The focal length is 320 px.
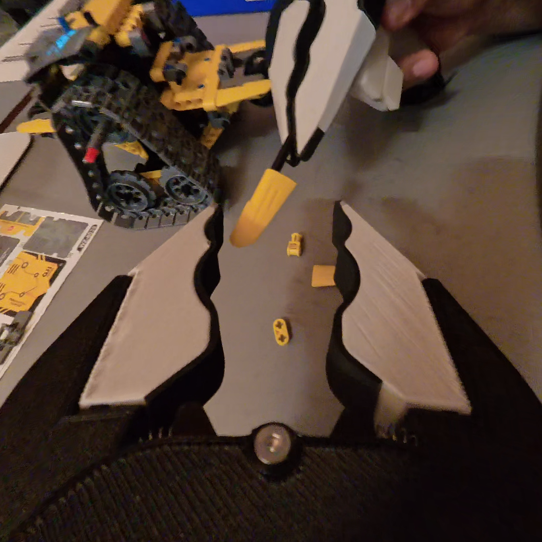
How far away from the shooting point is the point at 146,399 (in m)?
0.07

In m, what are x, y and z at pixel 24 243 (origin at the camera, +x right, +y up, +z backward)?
(-0.213, 0.027, -0.283)

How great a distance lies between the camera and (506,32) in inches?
9.57

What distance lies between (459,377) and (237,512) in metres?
0.05

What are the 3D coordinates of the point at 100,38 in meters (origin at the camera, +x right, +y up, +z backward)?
(-0.093, 0.129, -0.166)

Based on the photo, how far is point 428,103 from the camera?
0.25m

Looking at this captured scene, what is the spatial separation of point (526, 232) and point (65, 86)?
0.943ft

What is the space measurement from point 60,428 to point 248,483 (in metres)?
0.04

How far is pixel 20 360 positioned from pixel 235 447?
0.24 metres

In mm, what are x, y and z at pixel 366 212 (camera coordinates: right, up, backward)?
(67, 42, -219)

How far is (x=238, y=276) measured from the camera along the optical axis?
0.721ft

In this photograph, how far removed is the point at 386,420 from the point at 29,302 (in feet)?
0.91

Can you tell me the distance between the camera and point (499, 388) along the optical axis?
0.217ft

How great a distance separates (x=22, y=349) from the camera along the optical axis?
233 millimetres

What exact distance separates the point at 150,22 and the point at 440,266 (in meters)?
0.24

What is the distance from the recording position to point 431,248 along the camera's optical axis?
197 mm

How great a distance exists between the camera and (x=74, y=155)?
0.20 m

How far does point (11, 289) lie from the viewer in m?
0.26
